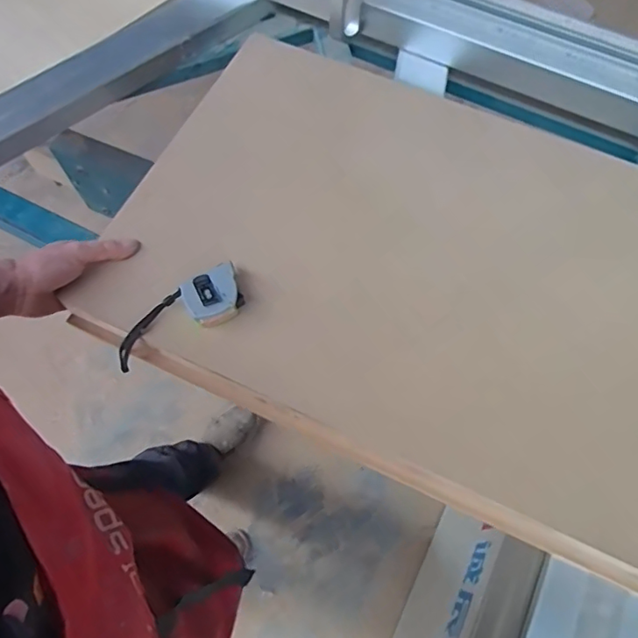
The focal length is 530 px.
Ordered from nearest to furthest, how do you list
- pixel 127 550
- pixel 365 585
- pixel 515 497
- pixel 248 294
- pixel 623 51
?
pixel 127 550
pixel 515 497
pixel 248 294
pixel 623 51
pixel 365 585

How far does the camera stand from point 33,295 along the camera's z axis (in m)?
0.549

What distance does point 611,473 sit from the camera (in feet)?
1.750

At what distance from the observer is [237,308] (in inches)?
22.02

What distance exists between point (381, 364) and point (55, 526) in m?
0.332

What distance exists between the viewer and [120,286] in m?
0.600

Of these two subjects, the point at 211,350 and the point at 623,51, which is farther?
the point at 623,51

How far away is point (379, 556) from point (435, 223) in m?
0.940

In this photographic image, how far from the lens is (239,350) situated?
553 mm

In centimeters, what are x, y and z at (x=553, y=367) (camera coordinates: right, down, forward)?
(25.7, 5.3, 58.3)

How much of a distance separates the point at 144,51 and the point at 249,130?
276mm

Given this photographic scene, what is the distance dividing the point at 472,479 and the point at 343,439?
13.4cm

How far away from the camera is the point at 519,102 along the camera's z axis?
816 mm

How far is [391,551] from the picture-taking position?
4.185 ft

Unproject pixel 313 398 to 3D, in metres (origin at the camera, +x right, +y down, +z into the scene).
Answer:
(-0.006, 0.083, 0.553)

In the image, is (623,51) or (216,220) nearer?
(216,220)

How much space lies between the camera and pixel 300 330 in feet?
1.785

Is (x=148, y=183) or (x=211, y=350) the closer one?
(x=211, y=350)

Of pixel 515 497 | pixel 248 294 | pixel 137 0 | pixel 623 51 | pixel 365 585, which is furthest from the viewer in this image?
pixel 365 585

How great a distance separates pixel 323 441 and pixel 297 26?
27.19 inches

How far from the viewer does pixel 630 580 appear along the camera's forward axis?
1.626 ft

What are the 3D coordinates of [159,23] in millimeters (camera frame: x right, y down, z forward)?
(-251, -465, 835)

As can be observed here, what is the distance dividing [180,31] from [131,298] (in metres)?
0.472
